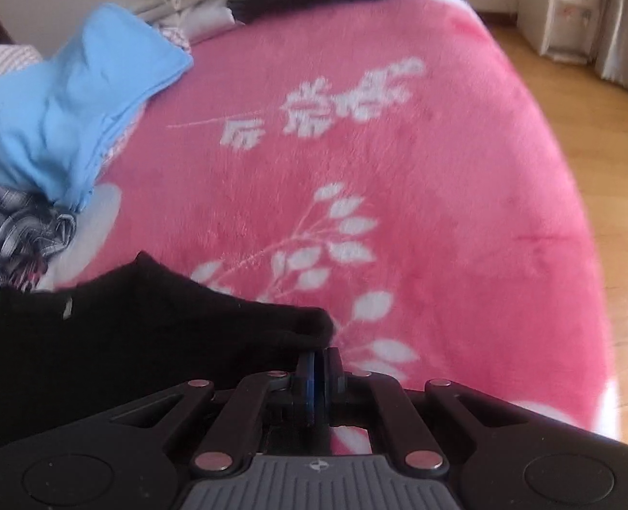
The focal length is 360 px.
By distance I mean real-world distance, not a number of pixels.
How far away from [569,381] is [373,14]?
0.39m

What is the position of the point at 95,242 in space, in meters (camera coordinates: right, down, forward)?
(-0.179, -0.012, 0.257)

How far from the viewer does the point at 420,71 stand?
0.26 metres

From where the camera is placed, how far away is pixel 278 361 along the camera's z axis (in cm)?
16.4

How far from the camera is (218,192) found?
24.1cm

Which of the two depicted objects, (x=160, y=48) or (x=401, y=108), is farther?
(x=160, y=48)

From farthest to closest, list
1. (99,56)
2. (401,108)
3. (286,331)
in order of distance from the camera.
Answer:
(99,56) > (401,108) > (286,331)

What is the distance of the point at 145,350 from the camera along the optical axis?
193 mm

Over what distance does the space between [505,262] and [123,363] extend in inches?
9.07

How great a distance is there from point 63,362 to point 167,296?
0.11 metres

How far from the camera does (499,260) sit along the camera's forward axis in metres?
0.17

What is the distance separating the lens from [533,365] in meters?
0.15

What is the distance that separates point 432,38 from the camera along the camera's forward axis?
28.6 cm

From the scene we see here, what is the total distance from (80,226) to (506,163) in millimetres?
340

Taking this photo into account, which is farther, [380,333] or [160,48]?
[160,48]

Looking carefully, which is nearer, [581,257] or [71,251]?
[581,257]

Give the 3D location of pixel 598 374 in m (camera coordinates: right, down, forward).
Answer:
(0.153, 0.062, 0.141)

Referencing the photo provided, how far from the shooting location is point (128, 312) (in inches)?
8.20

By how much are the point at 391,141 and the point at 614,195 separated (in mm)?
870

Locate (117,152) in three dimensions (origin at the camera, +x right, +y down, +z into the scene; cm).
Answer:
(-18.6, -9.9, 29.7)

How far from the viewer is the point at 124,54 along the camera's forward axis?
305mm

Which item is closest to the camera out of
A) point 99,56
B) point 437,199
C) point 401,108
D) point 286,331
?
point 286,331

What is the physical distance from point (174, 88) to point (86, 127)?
0.12 m
